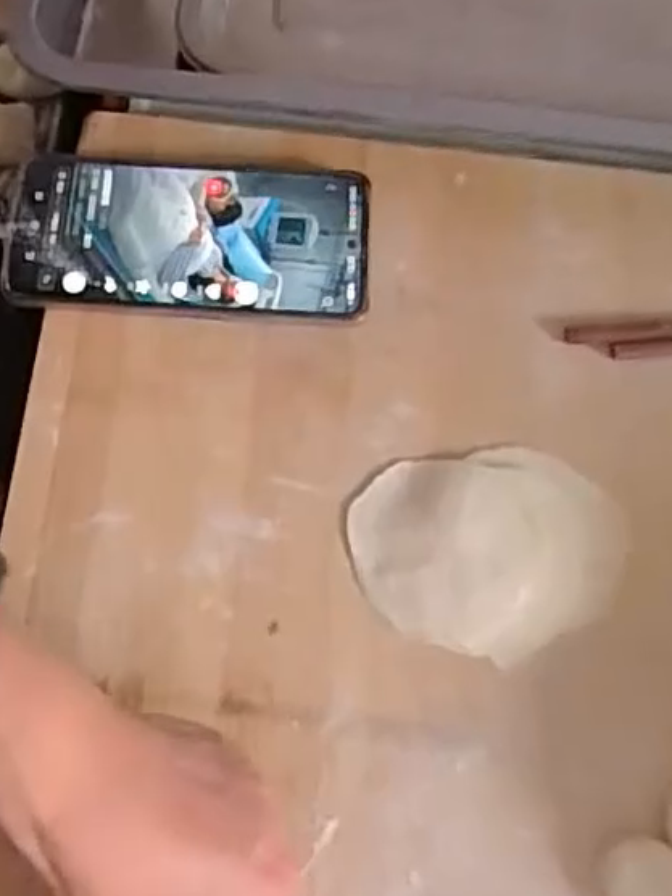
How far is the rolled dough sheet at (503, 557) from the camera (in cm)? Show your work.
Endpoints: (345, 550), (628, 550)
Real size: about 11.6 cm
Size in the image = 628 - 345 = 283 px
Focal length: about 980 px
Distance = focal length * real size / size in the image = 980 * 11.6 / 283 = 40.2 cm
